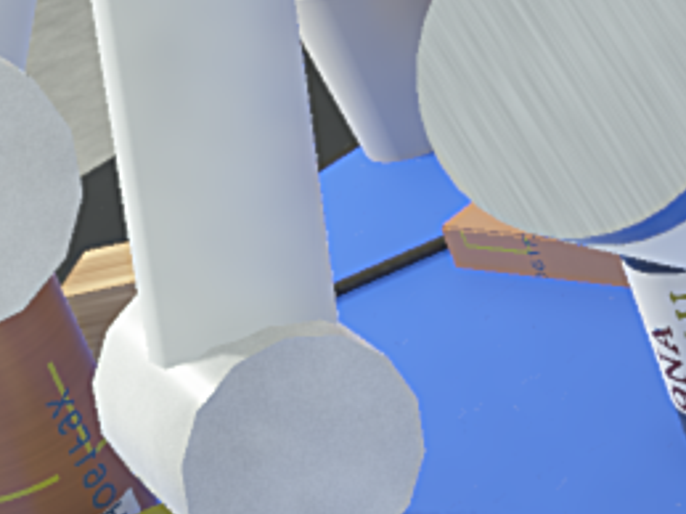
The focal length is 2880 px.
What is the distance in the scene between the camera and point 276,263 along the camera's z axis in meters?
0.768

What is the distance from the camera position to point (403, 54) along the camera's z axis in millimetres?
1192

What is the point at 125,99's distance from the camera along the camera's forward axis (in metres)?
0.759

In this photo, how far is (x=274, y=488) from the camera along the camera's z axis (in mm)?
772

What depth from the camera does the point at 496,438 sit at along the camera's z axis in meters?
0.972

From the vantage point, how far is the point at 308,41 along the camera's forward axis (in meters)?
1.203

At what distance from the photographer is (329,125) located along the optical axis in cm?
297.0
